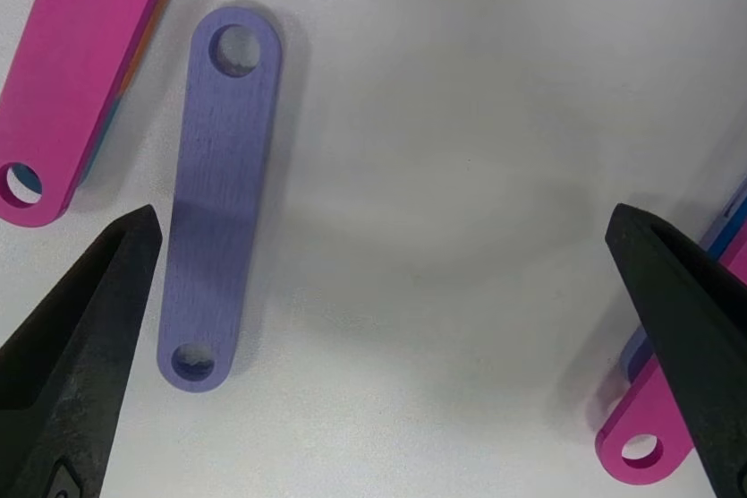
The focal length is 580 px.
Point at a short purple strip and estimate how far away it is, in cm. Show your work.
Location: (220, 199)
Endpoints: (196, 391), (242, 5)
Span in the image = √((242 - 196)² + (391 - 5)²) = 389 px
True span ≈ 8.8 cm
Depth = focal length × true span / span in the image = 580 × 8.8 / 389 = 13.1 cm
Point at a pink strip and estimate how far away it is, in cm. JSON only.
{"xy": [77, 77], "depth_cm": 11.6}
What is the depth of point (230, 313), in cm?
13.4
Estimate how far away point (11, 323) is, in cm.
14.3
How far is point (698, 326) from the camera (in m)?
0.09
